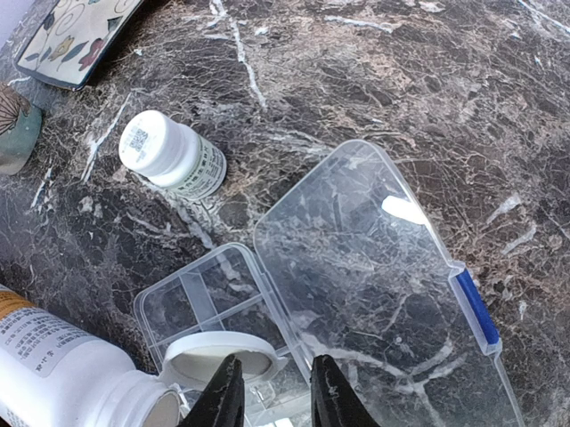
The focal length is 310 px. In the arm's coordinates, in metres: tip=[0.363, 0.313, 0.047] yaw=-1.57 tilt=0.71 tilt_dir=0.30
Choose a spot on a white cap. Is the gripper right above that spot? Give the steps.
White cap: at (194, 356)
Spot straight below the gripper: (297, 349)
Error right in the image ≈ -0.026 m
Error up in the image ≈ 0.005 m (as if seen from straight overhead; perspective puts the point's pixel below the landing spot)
Image right, in the arm's axes = (cos(yaw), sin(yaw)) = (cos(-1.57), sin(-1.57)) = (0.001, -1.000)
Image up, in the arm's axes = (-sin(yaw), cos(yaw)) = (1.000, 0.001)
Move = error right × image right + error up × image up = -0.026 × (0.001, -1.000) + 0.005 × (1.000, 0.001) = (0.005, 0.026) m
New position = tip + move = (0.363, 0.313) + (0.005, 0.026) = (0.368, 0.339) m
Distance to move = √(0.005² + 0.026²) = 0.026 m
Lined up (within 0.02 m)? 0.026 ≥ 0.02, so no
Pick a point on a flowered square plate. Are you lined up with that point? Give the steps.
Flowered square plate: at (68, 44)
Spot straight below the gripper: (297, 349)
Error right in the image ≈ -0.219 m
Error up in the image ≈ 0.245 m
Image right, in the arm's axes = (cos(yaw), sin(yaw)) = (cos(-1.57), sin(-1.57)) = (0.001, -1.000)
Image up, in the arm's axes = (-sin(yaw), cos(yaw)) = (1.000, 0.001)
Move = error right × image right + error up × image up = -0.219 × (0.001, -1.000) + 0.245 × (1.000, 0.001) = (0.245, 0.219) m
New position = tip + move = (0.363, 0.313) + (0.245, 0.219) = (0.608, 0.532) m
Distance to move = √(0.245² + 0.219²) = 0.329 m
Lined up (within 0.02 m)? 0.329 ≥ 0.02, so no
